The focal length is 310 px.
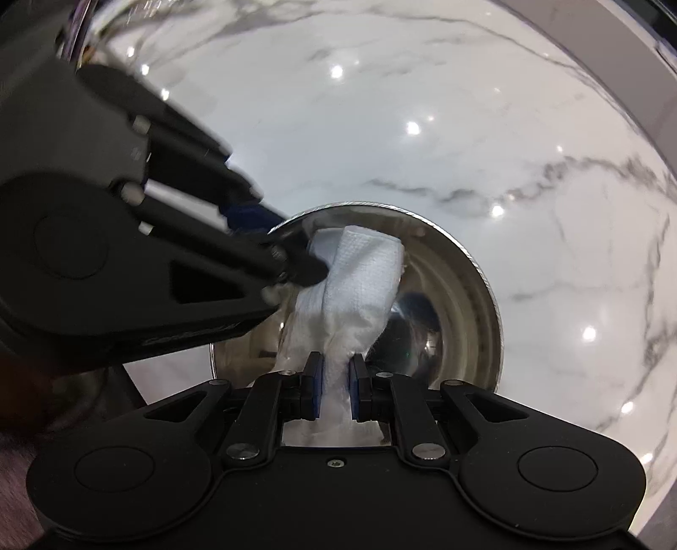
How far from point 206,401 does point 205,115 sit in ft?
0.878

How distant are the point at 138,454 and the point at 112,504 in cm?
1.5

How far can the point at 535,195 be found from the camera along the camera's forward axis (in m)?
0.218

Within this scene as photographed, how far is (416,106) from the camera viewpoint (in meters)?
0.236

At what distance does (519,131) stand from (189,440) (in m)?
0.314

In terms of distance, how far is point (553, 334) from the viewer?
200mm

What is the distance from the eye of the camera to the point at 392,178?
225 millimetres

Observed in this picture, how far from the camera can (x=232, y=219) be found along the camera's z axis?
0.444 ft

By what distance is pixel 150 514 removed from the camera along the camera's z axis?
0.108 feet

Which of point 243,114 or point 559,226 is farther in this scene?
point 243,114

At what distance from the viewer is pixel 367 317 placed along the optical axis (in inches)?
5.47

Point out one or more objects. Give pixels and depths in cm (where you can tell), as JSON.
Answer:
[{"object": "bowl", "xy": [457, 305]}, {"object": "folded white paper towel", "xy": [363, 270], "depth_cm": 14.2}]

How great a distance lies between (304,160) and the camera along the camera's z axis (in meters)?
0.231

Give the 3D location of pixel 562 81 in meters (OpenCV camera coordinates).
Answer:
(0.262, -0.239, 0.240)

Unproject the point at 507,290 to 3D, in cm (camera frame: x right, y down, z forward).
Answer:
(12.4, 0.3, 20.7)

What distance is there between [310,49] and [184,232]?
27.9 centimetres

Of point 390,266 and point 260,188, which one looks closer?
point 390,266
